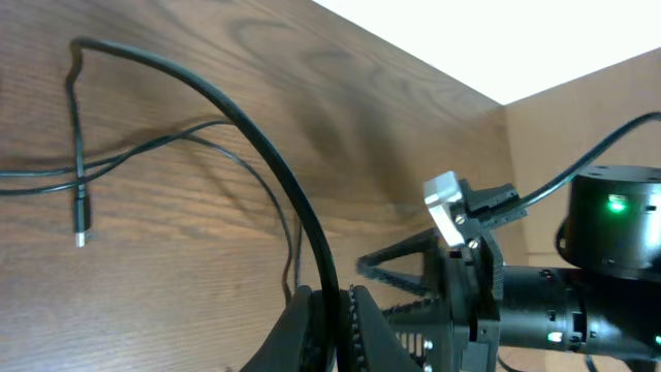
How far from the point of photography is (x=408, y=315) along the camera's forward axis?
206 millimetres

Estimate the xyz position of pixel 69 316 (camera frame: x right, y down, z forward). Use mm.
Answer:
(-204, 100, 256)

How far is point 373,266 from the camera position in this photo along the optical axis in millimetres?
307

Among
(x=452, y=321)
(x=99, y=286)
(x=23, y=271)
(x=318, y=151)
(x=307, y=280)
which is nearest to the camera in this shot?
(x=452, y=321)

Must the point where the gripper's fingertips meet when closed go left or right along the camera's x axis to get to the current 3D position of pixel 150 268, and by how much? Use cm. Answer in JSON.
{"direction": "left", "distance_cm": 16.3}

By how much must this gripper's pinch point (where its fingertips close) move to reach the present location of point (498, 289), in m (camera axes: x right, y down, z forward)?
(0.106, 0.032, 0.118)

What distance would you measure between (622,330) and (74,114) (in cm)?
43.1

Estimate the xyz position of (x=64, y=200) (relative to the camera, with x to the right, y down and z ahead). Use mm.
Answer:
(-216, 11, 266)

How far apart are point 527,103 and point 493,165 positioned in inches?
8.41

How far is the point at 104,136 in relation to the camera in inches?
11.55

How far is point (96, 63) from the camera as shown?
0.982 ft

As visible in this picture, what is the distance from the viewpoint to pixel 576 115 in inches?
31.46

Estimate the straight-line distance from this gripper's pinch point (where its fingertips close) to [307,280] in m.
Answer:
0.32

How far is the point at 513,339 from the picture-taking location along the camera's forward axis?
21.8cm

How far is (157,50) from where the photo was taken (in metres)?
0.34

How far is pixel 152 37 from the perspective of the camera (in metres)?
0.34

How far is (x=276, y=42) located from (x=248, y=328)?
350 mm

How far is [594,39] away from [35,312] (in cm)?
94.6

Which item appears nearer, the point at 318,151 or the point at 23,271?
the point at 23,271

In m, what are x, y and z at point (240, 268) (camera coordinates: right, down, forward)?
(-0.098, 0.086, 0.354)

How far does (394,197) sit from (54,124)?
1.420 ft

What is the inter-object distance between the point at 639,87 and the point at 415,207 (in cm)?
59.0

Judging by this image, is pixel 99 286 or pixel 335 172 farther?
pixel 335 172

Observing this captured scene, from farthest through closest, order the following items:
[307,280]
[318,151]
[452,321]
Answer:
[318,151]
[307,280]
[452,321]

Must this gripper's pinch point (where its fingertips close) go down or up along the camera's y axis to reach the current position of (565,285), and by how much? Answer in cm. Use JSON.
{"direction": "down", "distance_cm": 3.1}

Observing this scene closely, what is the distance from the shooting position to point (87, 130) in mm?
285
